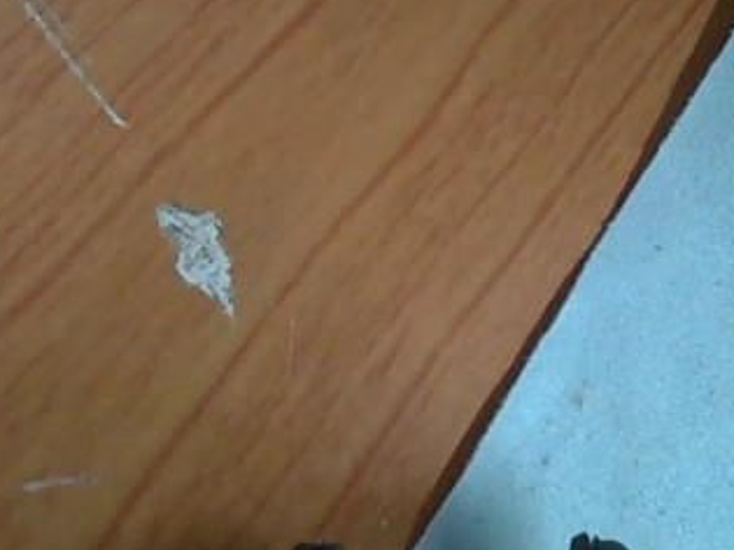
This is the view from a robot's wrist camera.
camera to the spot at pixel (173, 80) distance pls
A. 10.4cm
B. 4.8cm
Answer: A
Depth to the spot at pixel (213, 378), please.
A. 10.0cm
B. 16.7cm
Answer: A
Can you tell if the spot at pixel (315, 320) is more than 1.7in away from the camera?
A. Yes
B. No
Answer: A
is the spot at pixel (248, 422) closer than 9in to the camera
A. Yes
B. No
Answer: A
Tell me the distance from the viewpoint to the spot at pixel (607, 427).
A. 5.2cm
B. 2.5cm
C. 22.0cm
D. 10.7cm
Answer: D
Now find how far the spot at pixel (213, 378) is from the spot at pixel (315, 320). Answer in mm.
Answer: 13mm.
